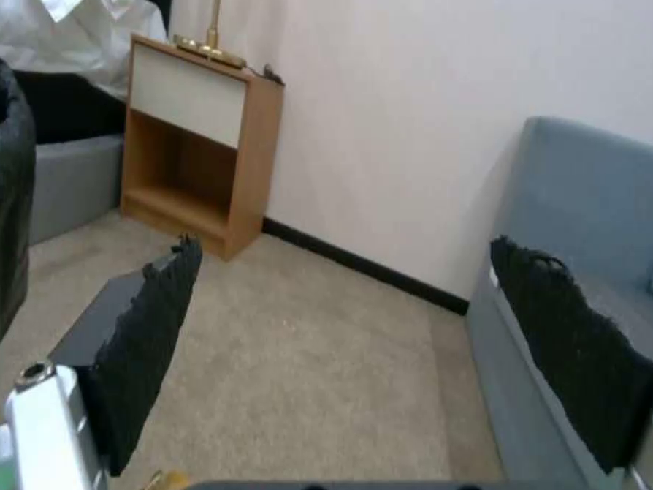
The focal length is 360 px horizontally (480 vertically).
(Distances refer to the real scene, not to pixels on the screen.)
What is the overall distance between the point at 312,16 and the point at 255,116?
1.301 ft

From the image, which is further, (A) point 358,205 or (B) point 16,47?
(A) point 358,205

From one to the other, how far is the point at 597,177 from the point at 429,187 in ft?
1.586

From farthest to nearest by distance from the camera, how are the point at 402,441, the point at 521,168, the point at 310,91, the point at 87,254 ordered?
the point at 310,91 > the point at 521,168 > the point at 87,254 > the point at 402,441

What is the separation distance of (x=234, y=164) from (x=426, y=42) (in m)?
0.779

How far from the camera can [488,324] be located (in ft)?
3.327

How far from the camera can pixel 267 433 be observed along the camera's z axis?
651mm

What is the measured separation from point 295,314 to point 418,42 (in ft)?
2.654

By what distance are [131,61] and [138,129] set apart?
16.0 cm

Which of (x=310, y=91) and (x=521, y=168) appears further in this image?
(x=310, y=91)

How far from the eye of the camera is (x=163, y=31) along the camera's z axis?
134.2cm

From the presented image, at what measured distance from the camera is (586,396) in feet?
0.284

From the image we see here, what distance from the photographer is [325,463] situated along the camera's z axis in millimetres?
636

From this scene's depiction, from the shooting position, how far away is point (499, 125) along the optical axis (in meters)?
1.214

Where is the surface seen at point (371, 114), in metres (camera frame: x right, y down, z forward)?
(0.163, -0.355, 1.298)

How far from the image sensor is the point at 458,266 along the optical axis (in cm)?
132.3

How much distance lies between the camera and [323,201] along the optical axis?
1384 mm

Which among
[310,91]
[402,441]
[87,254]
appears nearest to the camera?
[402,441]

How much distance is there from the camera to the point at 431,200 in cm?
130.1

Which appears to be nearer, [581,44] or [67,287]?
[67,287]

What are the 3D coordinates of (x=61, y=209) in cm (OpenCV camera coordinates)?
(-72.5, -7.3, 95.3)

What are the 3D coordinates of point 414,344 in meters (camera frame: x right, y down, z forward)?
(0.265, 0.226, 1.076)

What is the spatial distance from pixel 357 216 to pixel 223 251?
513 millimetres
